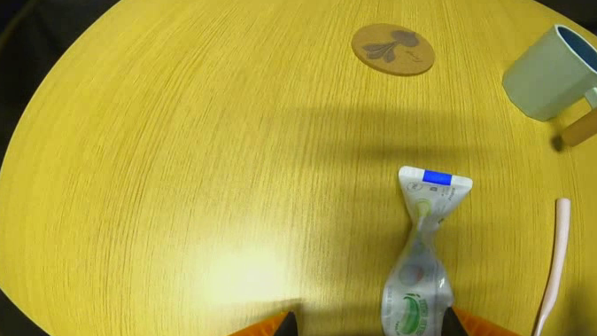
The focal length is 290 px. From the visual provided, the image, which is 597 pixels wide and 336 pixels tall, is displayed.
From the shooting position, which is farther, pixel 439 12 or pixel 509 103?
pixel 439 12

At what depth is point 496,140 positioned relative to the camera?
0.194 m

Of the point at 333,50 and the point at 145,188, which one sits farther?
the point at 333,50

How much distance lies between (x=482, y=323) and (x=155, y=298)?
0.669 feet

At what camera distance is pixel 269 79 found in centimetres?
22.0

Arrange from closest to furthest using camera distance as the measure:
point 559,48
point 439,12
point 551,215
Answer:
point 559,48 → point 551,215 → point 439,12

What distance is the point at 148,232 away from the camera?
7.04 inches

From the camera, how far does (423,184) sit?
15.9 centimetres

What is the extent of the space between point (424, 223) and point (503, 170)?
0.332 feet

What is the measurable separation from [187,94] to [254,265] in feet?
0.527

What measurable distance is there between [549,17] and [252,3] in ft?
1.654

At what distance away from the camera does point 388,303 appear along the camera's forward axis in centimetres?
14.2

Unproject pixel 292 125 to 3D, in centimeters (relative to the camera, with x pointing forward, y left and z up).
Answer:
(20.3, 0.5, 3.5)

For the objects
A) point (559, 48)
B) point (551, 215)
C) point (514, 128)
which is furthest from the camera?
point (514, 128)

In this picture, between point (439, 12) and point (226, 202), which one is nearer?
point (226, 202)

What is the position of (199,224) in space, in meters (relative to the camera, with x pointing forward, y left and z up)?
(0.179, 0.068, -0.040)

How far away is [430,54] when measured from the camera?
0.748 ft

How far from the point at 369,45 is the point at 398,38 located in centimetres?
3.4

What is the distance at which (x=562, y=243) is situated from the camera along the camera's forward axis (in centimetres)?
14.8

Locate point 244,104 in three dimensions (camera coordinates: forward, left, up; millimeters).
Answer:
(212, 43, 56)

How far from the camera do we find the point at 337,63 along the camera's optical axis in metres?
0.224

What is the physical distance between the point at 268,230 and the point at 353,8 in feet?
0.853

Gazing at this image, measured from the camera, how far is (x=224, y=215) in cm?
18.1
